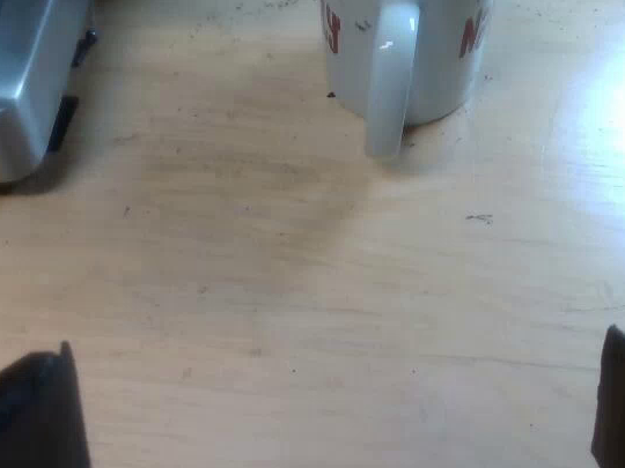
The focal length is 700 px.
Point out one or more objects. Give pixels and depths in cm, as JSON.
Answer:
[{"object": "white mug", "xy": [420, 42], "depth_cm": 31.0}]

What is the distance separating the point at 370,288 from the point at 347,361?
0.04m

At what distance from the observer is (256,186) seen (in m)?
0.34

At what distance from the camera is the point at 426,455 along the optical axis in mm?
271

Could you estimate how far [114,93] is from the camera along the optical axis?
38.1 centimetres

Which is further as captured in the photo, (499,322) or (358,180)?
(358,180)

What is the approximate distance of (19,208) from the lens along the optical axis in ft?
1.13

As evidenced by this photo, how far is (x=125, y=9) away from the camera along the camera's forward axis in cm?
41.4

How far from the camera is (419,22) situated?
0.30 m

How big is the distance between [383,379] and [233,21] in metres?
0.23

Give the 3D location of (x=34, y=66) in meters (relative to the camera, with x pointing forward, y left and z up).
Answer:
(0.325, 0.124, 0.075)

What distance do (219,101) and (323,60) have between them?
61 millimetres

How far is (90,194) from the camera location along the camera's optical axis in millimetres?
346

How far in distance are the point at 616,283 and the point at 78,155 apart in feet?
0.86

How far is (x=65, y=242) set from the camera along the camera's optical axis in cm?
33.2

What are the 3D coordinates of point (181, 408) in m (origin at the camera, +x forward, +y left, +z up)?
(0.286, 0.053, -0.071)

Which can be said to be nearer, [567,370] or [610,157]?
[567,370]

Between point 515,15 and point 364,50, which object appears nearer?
point 364,50
